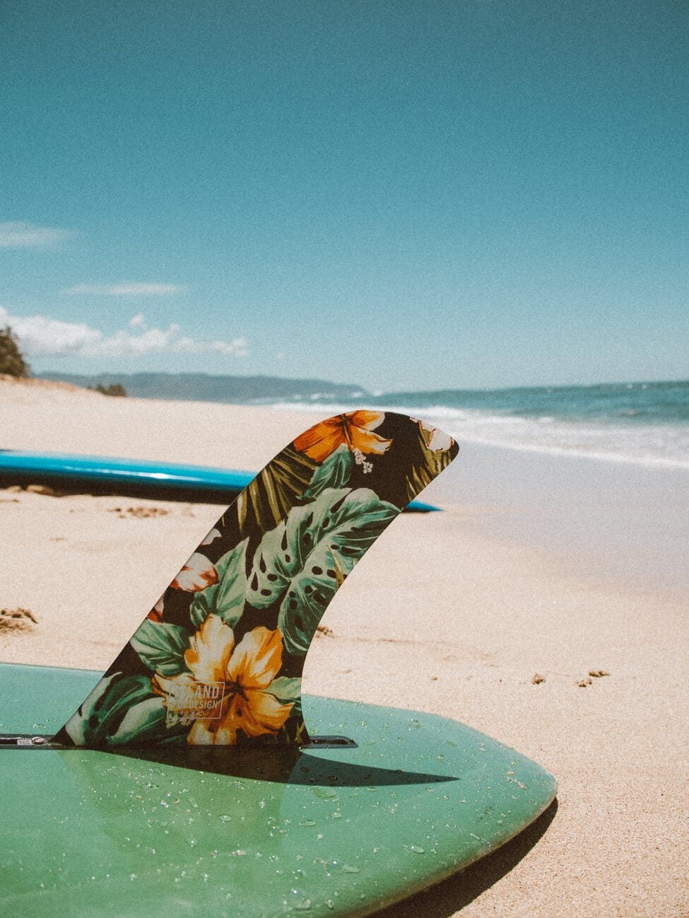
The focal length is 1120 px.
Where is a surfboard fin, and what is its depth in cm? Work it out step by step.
Position in the image: (261, 592)
Edges: (128, 746), (409, 419)
Size in the image = sqrt((409 - 128)**2 + (746 - 419)**2) = 431 px
True size ~ 29.5 cm
Distance = focal length * true size / size in the image = 1120 * 29.5 / 431 = 76.7 cm
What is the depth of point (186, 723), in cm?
76.9
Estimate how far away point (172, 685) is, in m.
0.767
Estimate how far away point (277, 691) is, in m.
0.784
